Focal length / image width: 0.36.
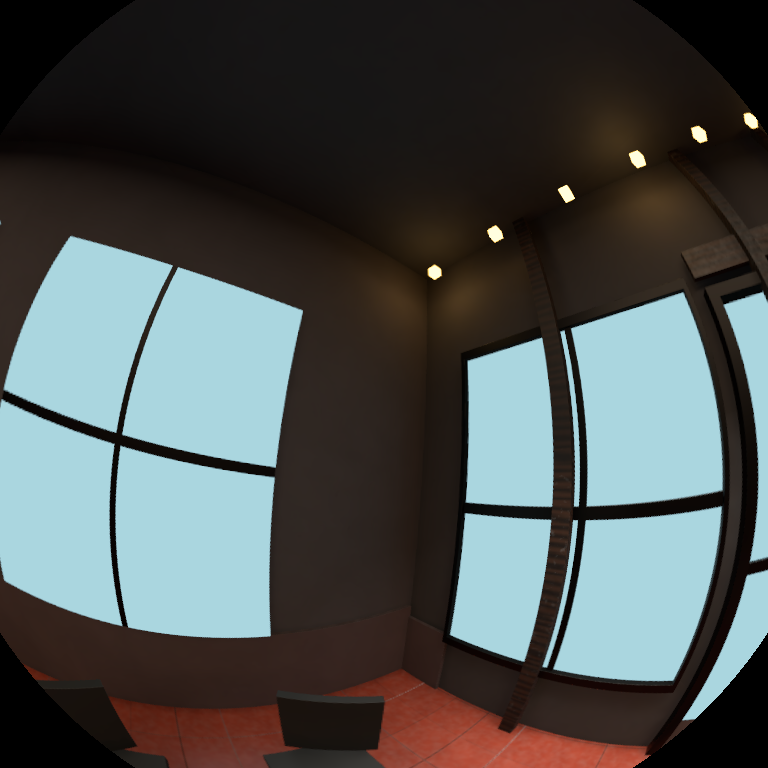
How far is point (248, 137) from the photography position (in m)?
1.12

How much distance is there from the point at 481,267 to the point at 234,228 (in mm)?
1873

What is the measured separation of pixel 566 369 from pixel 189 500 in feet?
6.68

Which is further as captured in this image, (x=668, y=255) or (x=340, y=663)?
(x=340, y=663)

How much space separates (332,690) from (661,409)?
2.65 metres

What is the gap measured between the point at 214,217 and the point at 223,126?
2.171ft

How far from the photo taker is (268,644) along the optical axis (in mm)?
987

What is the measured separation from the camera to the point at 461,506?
1563mm

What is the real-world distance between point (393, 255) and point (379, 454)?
66.52 inches

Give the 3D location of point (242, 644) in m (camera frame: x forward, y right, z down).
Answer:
(0.901, -0.795, 1.463)

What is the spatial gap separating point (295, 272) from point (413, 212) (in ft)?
3.24

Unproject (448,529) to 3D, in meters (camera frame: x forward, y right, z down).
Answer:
(1.668, 0.440, 0.993)

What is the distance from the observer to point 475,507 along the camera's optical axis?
1502 mm

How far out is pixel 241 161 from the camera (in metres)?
1.29

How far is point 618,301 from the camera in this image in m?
1.03

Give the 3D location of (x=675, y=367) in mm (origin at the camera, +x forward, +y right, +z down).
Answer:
(769, 1366, -77)

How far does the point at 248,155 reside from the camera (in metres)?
1.26

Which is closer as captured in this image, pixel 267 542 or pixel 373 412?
pixel 267 542

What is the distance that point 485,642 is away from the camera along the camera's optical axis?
1082mm

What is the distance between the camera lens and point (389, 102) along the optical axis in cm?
96.5

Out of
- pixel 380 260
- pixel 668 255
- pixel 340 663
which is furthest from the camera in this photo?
pixel 380 260

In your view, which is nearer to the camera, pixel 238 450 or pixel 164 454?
pixel 164 454

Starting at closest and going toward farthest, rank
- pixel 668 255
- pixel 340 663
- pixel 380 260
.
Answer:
pixel 668 255 → pixel 340 663 → pixel 380 260
